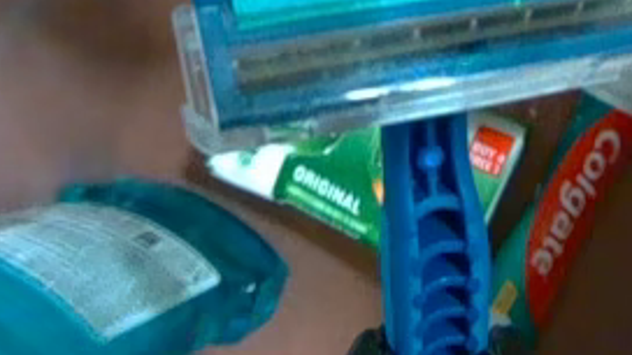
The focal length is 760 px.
Operator: Does point (152, 335) or point (412, 107) sit farther from the camera?
Robot: point (152, 335)
Operator: I want to know how far point (449, 66) is from the camera.
Robot: 0.073 meters
Operator: Report the depth value at point (556, 52).
Robot: 0.073 meters
Operator: How far would I have to move to get from point (556, 52) to point (449, 66) in a straight line?
Robot: 0.011 meters
Operator: Let me check the distance from point (533, 156) to point (591, 145).
Robot: 0.021 meters
